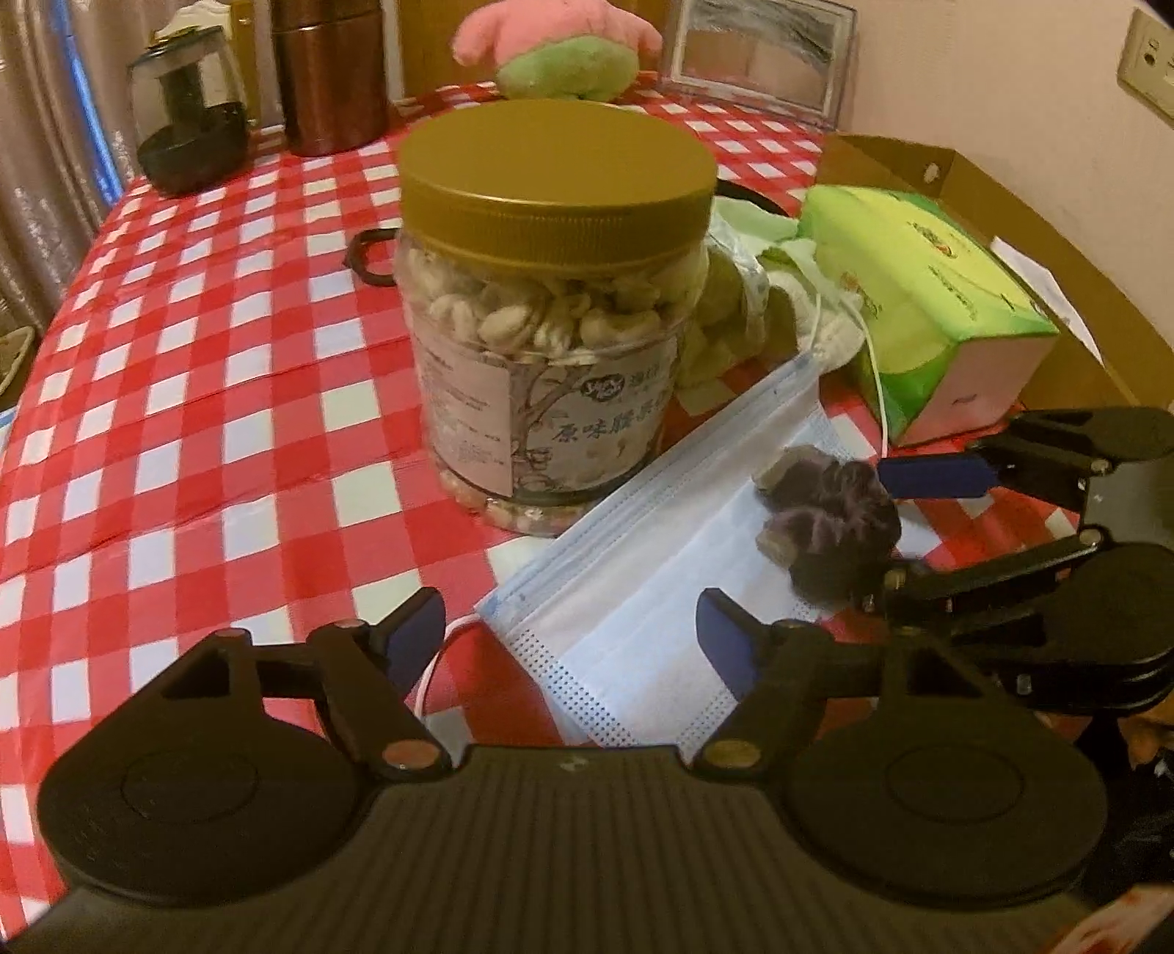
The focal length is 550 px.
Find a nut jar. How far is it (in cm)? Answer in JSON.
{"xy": [552, 263], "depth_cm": 12.4}
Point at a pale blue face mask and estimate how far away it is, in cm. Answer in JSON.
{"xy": [596, 617], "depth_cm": 19.1}
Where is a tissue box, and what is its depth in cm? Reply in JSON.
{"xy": [960, 336], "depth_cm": 18.0}
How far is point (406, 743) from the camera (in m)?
0.060
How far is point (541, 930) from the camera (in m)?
0.034
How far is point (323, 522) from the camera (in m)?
0.211
